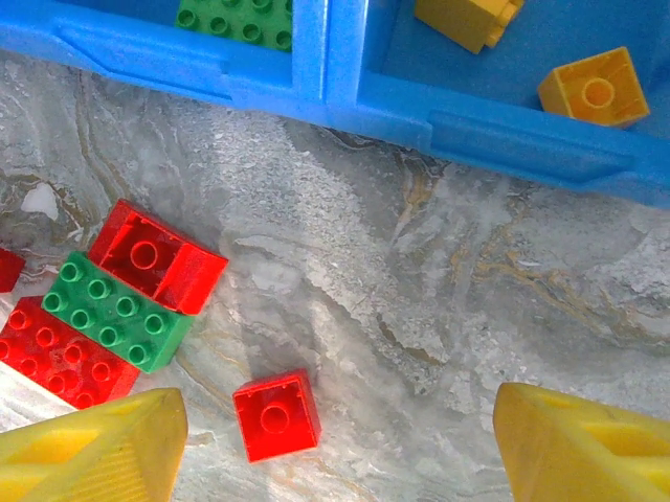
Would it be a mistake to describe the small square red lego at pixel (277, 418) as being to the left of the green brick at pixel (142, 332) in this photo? Yes
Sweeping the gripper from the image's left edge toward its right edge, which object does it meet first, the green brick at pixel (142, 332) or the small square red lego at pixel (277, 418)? The green brick
